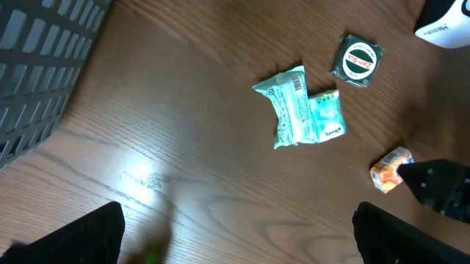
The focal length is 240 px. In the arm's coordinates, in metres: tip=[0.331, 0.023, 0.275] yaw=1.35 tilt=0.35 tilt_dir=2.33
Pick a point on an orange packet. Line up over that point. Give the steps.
Orange packet: pixel (387, 179)
Going straight down, the gripper lands at: (199, 123)
Error right in the picture ~ 0.324 m
Error up in the picture ~ -0.101 m
Picture right, in the arm's axes = (cos(yaw), sin(yaw)) = (cos(1.35), sin(1.35)) = (0.219, 0.976)
Picture up, in the arm's axes = (-sin(yaw), cos(yaw)) = (-0.976, 0.219)
Move = error right * picture right + error up * picture up = 0.324 * (0.219, 0.976) + (-0.101) * (-0.976, 0.219) = (0.170, 0.294) m
Goal = tip + move = (0.331, 0.023) + (0.170, 0.294) = (0.501, 0.317) m
Length of the move = sqrt(0.170**2 + 0.294**2) = 0.340 m
Lined up before the move (within 0.02 m)? 0.340 >= 0.02, so no
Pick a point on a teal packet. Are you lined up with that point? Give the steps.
Teal packet: pixel (283, 88)
Going straight down, the gripper lands at: (199, 123)
Error right in the picture ~ 0.118 m
Error up in the picture ~ 0.054 m
Picture right, in the arm's axes = (cos(yaw), sin(yaw)) = (cos(1.35), sin(1.35)) = (0.219, 0.976)
Picture up, in the arm's axes = (-sin(yaw), cos(yaw)) = (-0.976, 0.219)
Move = error right * picture right + error up * picture up = 0.118 * (0.219, 0.976) + 0.054 * (-0.976, 0.219) = (-0.027, 0.127) m
Goal = tip + move = (0.331, 0.023) + (-0.027, 0.127) = (0.304, 0.150) m
Length of the move = sqrt((-0.027)**2 + 0.127**2) = 0.130 m
Lined up (within 0.02 m)? 0.130 >= 0.02, so no
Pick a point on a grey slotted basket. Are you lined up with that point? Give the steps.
Grey slotted basket: pixel (49, 28)
Going straight down, the gripper lands at: (199, 123)
Error right in the picture ~ -0.130 m
Error up in the picture ~ 0.102 m
Picture right, in the arm's axes = (cos(yaw), sin(yaw)) = (cos(1.35), sin(1.35)) = (0.219, 0.976)
Picture up, in the arm's axes = (-sin(yaw), cos(yaw)) = (-0.976, 0.219)
Move = error right * picture right + error up * picture up = -0.130 * (0.219, 0.976) + 0.102 * (-0.976, 0.219) = (-0.128, -0.105) m
Goal = tip + move = (0.331, 0.023) + (-0.128, -0.105) = (0.203, -0.082) m
Length of the move = sqrt((-0.128)**2 + (-0.105)**2) = 0.166 m
Lined up (within 0.02 m)? 0.166 >= 0.02, so no
